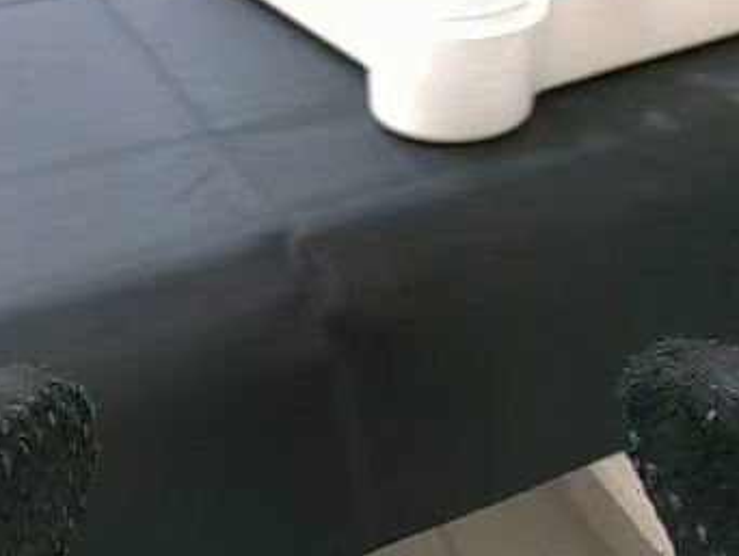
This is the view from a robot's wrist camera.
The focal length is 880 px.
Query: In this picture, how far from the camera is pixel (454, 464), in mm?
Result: Estimated at 269 mm.
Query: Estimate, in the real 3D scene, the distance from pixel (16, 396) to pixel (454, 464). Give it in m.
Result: Somewhere around 0.201 m.
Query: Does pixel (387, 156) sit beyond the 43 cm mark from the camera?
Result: No.
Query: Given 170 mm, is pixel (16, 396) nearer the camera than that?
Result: Yes.
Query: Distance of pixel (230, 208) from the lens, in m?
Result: Close to 0.255 m.
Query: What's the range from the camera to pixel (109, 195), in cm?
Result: About 26.4 cm from the camera.
